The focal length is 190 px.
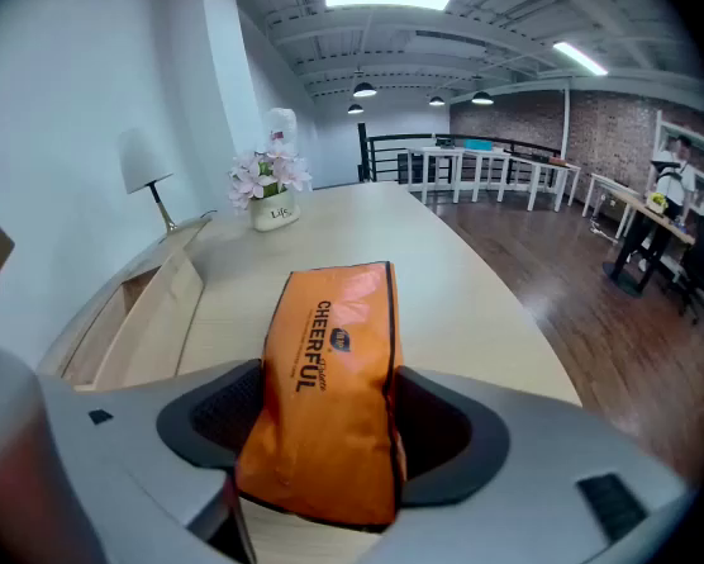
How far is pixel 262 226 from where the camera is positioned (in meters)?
0.40

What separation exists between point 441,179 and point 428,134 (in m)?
0.77

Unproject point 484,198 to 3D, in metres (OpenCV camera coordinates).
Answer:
(2.004, -1.214, 2.450)

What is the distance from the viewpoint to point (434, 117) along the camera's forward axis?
386.6cm

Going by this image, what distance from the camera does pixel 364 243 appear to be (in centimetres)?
31.5

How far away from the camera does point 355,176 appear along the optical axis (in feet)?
15.26

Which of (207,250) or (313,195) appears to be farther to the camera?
(313,195)

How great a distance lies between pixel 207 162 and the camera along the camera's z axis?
77.1cm

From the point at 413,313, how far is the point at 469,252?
0.517ft

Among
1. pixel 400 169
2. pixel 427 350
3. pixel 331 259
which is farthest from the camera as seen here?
pixel 400 169

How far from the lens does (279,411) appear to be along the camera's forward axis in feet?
0.26

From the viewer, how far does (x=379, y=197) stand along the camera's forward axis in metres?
0.52

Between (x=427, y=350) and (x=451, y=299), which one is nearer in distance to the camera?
(x=427, y=350)

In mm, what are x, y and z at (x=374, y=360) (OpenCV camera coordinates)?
(11, 39, 92)

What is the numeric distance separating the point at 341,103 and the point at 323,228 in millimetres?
5430

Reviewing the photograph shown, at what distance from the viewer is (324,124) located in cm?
394.4

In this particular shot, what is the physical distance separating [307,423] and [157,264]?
0.29 meters

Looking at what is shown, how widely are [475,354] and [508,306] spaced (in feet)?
0.27

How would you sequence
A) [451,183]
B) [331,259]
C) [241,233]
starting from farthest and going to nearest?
[451,183] > [241,233] > [331,259]

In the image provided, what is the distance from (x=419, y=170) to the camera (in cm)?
277.0

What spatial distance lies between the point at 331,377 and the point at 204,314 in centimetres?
22.9

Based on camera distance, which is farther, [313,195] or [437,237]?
[313,195]

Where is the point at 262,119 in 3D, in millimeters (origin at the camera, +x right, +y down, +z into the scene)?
(-692, -1306, 1139)
